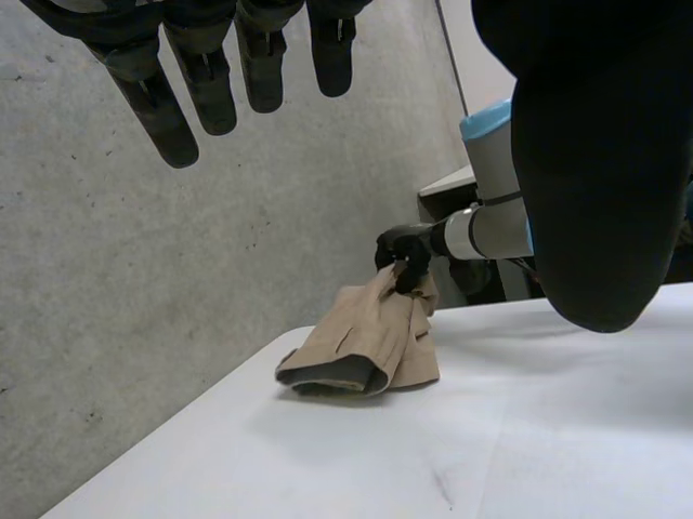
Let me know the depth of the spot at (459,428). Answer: Close to 43.7cm.
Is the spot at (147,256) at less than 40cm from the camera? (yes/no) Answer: no
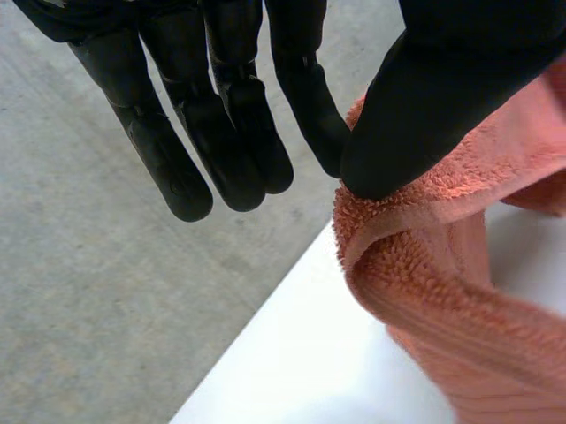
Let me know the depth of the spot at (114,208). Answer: Close to 59.6cm.
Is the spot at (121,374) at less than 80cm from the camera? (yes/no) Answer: yes
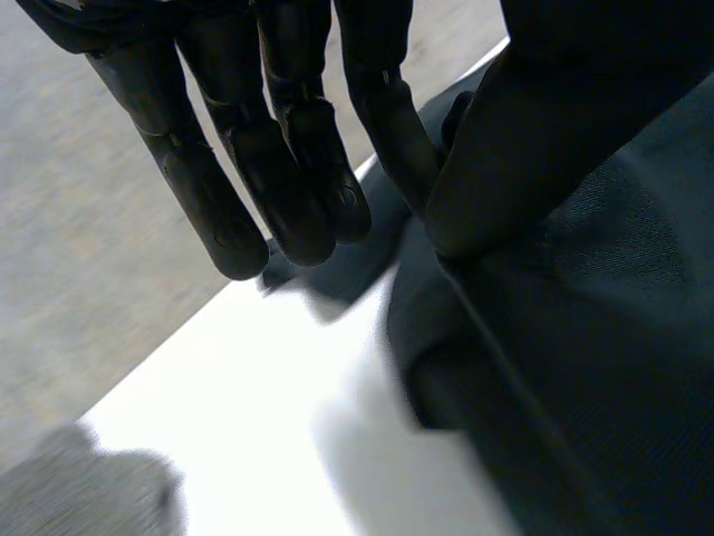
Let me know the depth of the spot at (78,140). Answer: Close to 49.2cm.
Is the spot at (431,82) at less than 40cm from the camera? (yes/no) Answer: no
